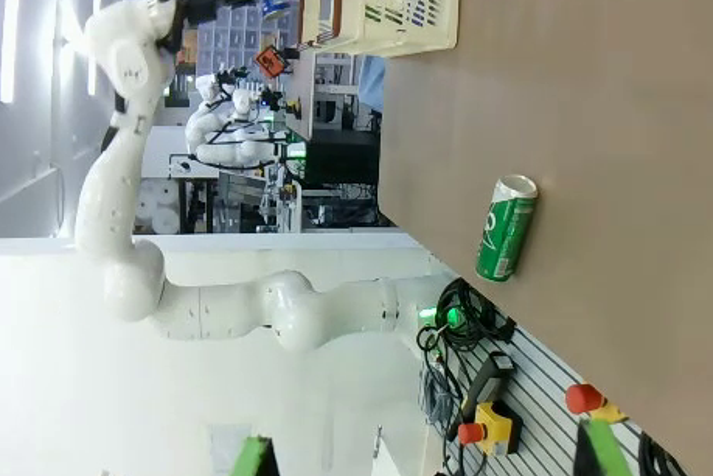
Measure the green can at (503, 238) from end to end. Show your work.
Actual size ~ 13.7 cm
Endpoints: (492, 279), (520, 177)
Size in the image = sqrt((520 - 492)**2 + (279 - 177)**2) = 106 px
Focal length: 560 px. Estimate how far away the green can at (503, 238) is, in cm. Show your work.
Distance = focal length * actual size / size in the image = 560 * 13.7 / 106 = 72.4 cm
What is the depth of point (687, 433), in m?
0.438
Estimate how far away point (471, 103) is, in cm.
83.5
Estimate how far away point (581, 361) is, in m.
0.597
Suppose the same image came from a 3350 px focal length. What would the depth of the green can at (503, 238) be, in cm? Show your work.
Distance = focal length * actual size / size in the image = 3350 * 13.7 / 106 = 433.0 cm
